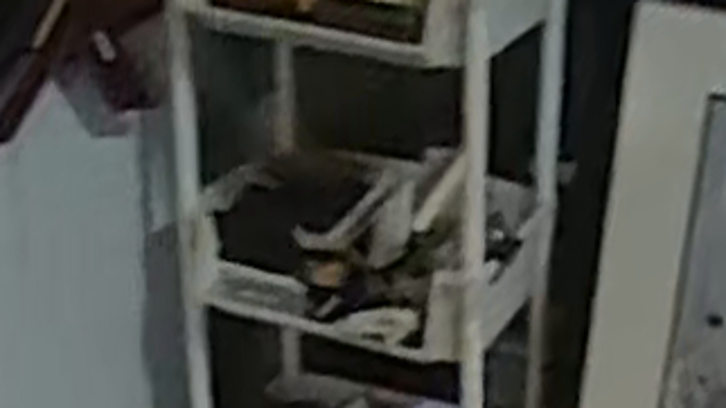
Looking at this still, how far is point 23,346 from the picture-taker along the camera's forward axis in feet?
5.358

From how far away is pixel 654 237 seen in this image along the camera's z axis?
1661mm

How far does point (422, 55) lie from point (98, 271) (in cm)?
47.0

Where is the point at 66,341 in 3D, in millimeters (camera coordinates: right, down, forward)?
(-310, 144, 1677)

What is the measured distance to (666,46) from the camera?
1528 millimetres

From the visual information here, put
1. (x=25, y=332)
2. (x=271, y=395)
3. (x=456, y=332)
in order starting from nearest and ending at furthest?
(x=456, y=332) < (x=25, y=332) < (x=271, y=395)

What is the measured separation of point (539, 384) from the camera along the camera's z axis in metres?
1.685

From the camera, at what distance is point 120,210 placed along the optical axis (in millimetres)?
1627

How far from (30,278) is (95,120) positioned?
7.27 inches

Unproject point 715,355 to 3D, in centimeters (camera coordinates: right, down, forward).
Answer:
(33.6, 14.4, 152.4)

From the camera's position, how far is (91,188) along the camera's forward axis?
5.068ft

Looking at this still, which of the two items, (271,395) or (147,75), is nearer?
(147,75)

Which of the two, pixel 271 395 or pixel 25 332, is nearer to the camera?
pixel 25 332

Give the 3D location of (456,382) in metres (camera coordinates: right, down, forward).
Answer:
(0.097, 0.184, 1.652)

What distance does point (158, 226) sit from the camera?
5.335 ft

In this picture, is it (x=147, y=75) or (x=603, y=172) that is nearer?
(x=147, y=75)

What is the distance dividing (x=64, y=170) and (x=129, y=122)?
8.0 cm

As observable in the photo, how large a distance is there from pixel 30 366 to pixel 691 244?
0.688 m

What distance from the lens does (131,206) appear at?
1626 millimetres

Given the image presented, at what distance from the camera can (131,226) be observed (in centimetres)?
165.5

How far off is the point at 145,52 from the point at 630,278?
563 mm

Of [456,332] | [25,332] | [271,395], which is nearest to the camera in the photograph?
[456,332]

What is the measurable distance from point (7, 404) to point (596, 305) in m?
0.629
